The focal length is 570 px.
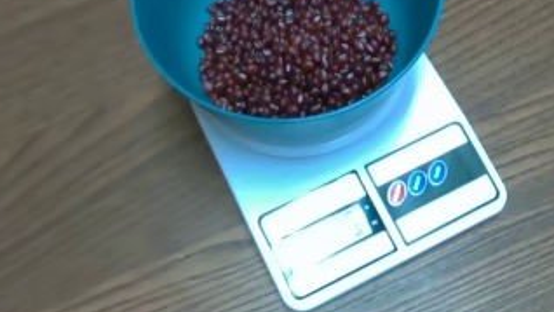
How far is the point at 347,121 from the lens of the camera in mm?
306

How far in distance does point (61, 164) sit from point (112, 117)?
46 mm

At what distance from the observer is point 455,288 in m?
0.335

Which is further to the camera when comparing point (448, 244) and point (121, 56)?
point (121, 56)

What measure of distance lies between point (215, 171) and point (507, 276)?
0.653ft

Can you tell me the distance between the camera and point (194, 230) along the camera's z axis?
36.9 cm

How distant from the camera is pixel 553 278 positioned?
12.98 inches

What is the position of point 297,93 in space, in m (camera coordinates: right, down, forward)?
(0.013, -0.037, 0.342)

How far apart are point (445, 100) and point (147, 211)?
0.206m

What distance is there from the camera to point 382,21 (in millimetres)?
356

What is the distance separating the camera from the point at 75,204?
38.6 cm

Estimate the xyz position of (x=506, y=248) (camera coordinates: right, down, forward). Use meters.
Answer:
(0.144, 0.058, 0.340)

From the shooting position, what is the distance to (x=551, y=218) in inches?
13.49

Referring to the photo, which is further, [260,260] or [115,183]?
[115,183]

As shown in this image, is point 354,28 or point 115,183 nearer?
point 354,28

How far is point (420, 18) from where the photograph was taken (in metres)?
0.317

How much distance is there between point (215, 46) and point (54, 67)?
13.7 centimetres
